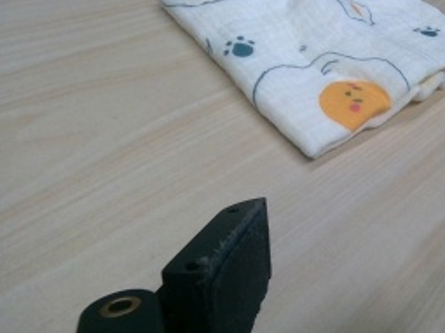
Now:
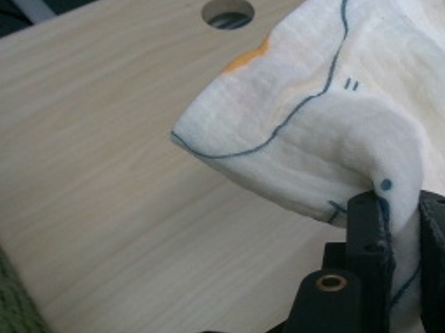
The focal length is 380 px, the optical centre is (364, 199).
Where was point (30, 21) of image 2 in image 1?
out of view
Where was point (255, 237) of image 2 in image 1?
[75, 18]
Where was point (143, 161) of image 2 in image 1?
out of view
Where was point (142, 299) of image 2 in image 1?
out of view
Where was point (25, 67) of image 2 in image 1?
out of view
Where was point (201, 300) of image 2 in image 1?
out of view
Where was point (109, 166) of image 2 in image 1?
out of view
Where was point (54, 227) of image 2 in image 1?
out of view
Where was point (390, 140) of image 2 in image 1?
out of view
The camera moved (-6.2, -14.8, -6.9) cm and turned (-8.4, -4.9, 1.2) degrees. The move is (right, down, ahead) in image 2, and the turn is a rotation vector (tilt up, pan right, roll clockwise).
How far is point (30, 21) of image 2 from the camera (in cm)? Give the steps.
Match in image 1: out of view, so can't triangulate
Depth ≈ 118.5 cm
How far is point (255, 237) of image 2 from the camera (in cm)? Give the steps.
Match in image 1: (75, 18)
Lens distortion: small
With the camera's turn undone = (75, 18) rotated by (8.4, 4.9, -1.2) degrees = (98, -36)
Disparity in y = -36 - 237 = -273 px
Pixels from centre = -36 - 199 = -235 px
Depth = (focal length × move down - pixels from centre × move ahead) / disparity = (380 × (-14.8) - (-235) × (-6.9)) / (-273) = (-5624 - 1621.5) / (-273) = -7245.5 / (-273) = 26.5 cm
